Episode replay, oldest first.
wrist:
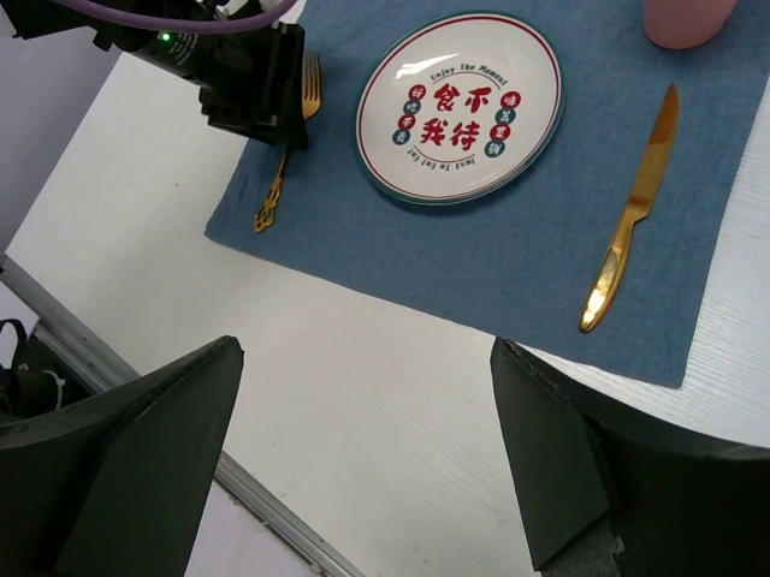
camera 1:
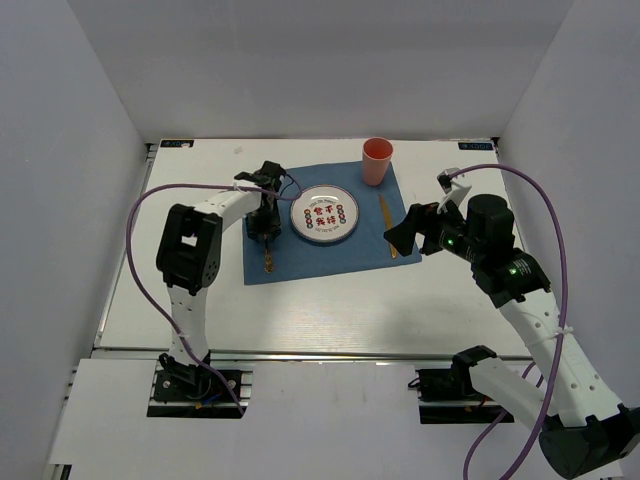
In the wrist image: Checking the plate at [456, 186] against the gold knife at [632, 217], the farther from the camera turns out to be the plate.
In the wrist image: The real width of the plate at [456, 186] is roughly 19.6 centimetres.
